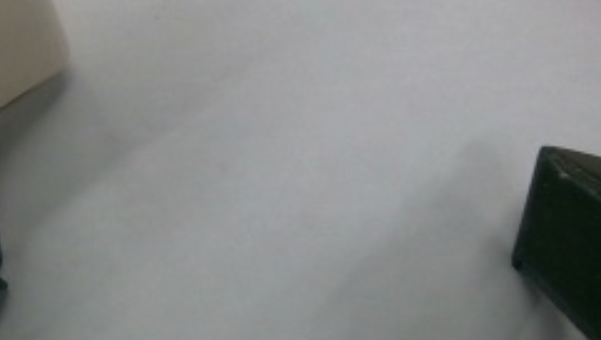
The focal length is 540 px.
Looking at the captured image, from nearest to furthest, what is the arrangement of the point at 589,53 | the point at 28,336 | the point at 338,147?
the point at 28,336 < the point at 338,147 < the point at 589,53

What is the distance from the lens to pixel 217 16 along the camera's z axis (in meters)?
0.117

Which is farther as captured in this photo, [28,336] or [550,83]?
[550,83]

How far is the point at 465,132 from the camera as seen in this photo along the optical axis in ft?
0.377

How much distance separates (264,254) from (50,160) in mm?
44

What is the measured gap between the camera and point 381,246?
0.102 meters

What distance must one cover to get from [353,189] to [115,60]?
0.055 m

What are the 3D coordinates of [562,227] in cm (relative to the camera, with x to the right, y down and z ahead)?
(3.7, 0.8, 8.3)

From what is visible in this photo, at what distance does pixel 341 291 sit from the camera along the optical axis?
0.318 ft

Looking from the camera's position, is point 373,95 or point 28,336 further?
point 373,95

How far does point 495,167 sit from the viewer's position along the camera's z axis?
0.113 m

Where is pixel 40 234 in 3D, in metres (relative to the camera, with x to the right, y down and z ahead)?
(-0.047, 0.012, 0.092)

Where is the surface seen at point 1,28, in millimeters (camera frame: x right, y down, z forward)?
(-50, -24, 84)

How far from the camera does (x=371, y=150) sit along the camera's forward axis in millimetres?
110

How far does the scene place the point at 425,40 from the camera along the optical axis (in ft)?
0.404

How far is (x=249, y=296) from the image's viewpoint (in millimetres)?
94

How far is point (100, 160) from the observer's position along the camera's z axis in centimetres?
9.9

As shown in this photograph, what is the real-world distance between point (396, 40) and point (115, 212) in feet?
0.230

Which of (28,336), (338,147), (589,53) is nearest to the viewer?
(28,336)

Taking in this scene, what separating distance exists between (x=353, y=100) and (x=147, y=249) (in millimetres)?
51

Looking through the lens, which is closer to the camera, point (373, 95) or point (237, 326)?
point (237, 326)

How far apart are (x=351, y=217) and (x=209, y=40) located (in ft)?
0.157

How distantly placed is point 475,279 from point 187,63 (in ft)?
0.229
